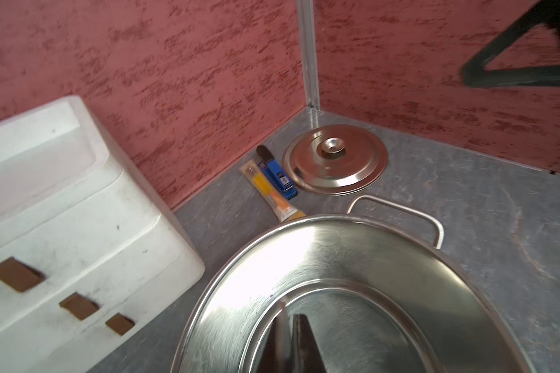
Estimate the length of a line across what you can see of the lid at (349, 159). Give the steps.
True size ≈ 25.8 cm
Opposite edges: (283, 159), (387, 159)
Size in pixels = 387 − 283 = 104 px
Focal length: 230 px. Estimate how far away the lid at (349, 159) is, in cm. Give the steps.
Depth = focal length × true size / size in pixels = 230 × 25.8 / 104 = 57.1 cm
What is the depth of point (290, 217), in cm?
46.6
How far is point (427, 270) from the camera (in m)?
0.23
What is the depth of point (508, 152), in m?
0.53
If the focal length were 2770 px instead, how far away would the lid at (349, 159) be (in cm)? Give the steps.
Depth = focal length × true size / size in pixels = 2770 × 25.8 / 104 = 687.2 cm
